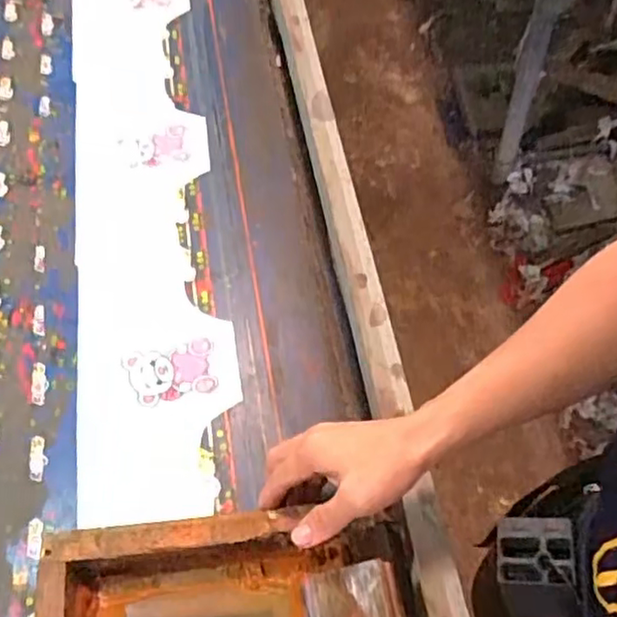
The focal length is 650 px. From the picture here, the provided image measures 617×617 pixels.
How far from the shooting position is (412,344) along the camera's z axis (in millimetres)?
1757

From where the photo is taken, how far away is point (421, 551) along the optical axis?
1.757 ft

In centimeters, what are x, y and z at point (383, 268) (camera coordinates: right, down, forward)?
(19.5, -10.2, 176.7)

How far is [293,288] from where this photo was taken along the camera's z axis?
26.90 inches

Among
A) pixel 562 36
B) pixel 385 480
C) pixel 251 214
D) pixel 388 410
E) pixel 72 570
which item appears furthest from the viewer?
pixel 562 36

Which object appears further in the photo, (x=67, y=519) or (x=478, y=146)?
(x=478, y=146)

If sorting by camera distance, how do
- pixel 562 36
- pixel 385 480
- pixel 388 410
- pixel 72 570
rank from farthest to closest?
pixel 562 36 → pixel 388 410 → pixel 72 570 → pixel 385 480

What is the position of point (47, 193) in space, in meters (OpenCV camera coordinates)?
(-0.291, -0.126, 0.712)

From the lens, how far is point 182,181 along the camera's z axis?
2.393ft

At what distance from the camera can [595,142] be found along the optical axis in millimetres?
1818

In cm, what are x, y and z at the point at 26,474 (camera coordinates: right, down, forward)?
(-25.5, 15.0, 56.1)

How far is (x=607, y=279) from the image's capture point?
461 millimetres

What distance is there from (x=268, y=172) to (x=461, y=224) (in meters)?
1.248

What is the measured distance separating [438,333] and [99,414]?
128.8 cm

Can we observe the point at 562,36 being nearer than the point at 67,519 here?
No

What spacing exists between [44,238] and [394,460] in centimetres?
44.7

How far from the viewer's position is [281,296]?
0.671 meters

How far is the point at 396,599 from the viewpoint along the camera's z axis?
17.77 inches

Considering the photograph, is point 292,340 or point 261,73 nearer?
point 292,340

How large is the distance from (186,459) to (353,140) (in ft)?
5.404

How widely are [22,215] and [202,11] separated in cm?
37.7

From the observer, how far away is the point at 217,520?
50.3 centimetres

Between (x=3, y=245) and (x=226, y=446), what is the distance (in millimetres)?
332
